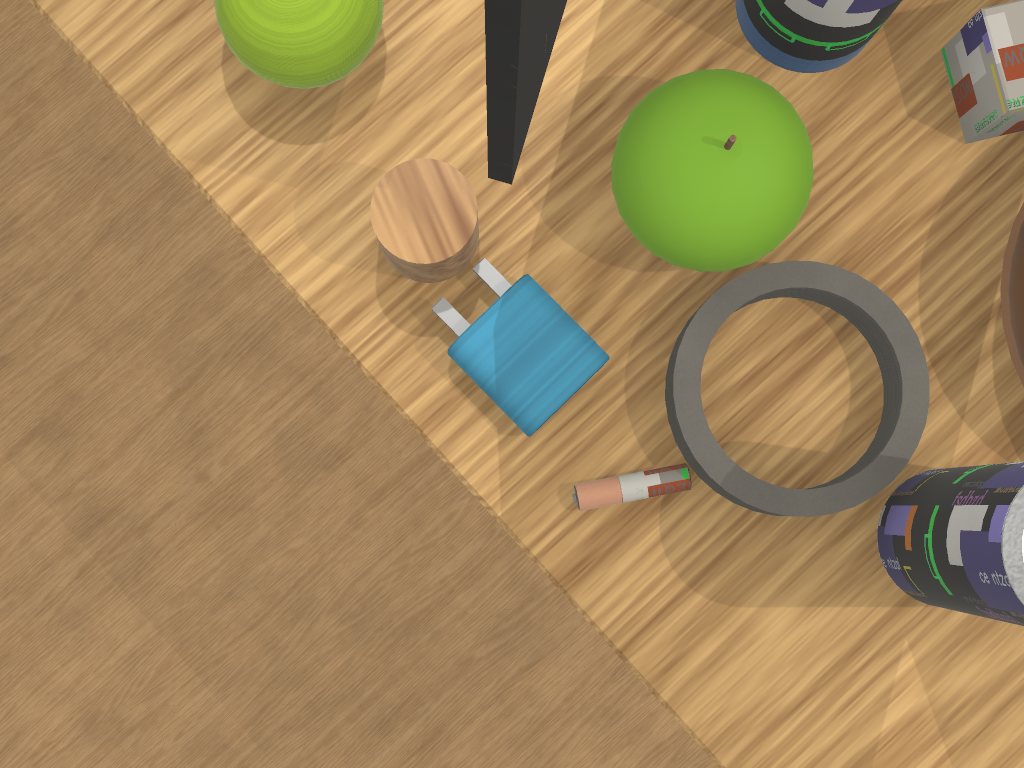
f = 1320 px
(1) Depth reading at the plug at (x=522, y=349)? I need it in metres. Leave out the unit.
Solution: 0.493
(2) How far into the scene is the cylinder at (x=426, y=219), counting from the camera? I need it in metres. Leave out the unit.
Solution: 0.479
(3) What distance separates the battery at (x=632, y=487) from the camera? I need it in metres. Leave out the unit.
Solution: 0.501
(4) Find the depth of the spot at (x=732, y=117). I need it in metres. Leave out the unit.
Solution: 0.457
